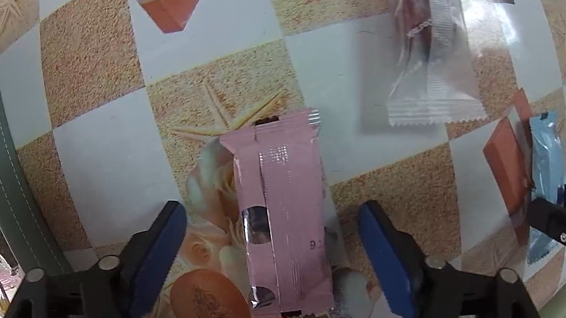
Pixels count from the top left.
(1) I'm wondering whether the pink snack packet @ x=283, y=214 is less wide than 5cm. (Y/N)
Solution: Y
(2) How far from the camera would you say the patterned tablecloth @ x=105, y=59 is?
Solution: 11.1cm
